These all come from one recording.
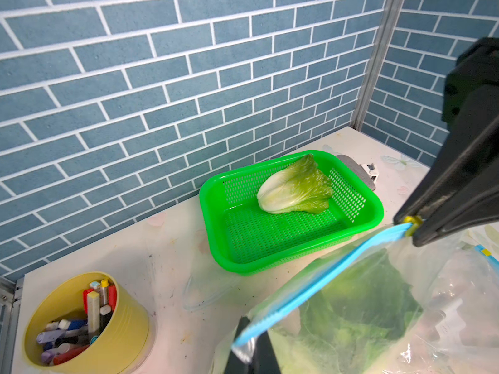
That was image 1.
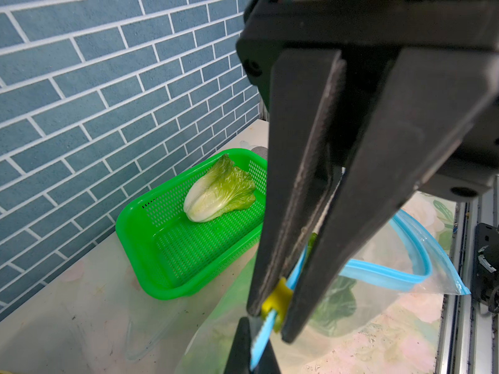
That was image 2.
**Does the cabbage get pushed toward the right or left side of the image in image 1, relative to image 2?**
Right

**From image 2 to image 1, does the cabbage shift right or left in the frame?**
Right

